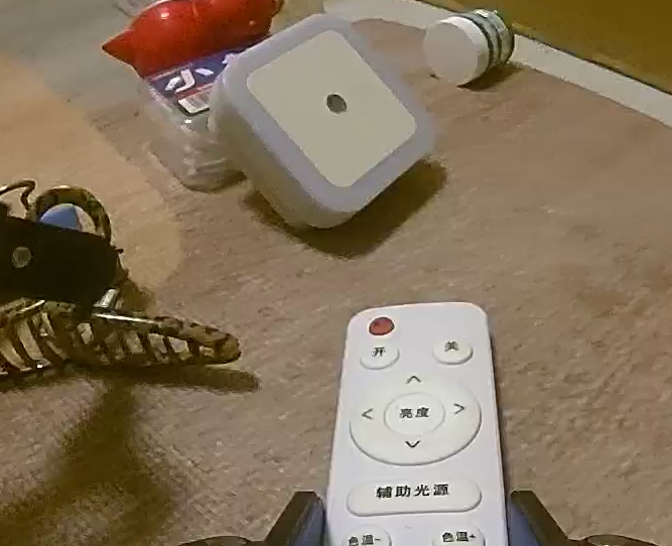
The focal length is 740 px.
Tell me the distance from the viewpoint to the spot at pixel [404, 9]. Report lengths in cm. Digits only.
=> 41.7
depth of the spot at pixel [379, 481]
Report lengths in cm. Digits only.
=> 14.4
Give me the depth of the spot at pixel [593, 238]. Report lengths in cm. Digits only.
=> 23.9
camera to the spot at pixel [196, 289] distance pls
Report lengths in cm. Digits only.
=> 23.5
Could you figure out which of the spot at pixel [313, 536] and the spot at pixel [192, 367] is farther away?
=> spot at pixel [192, 367]
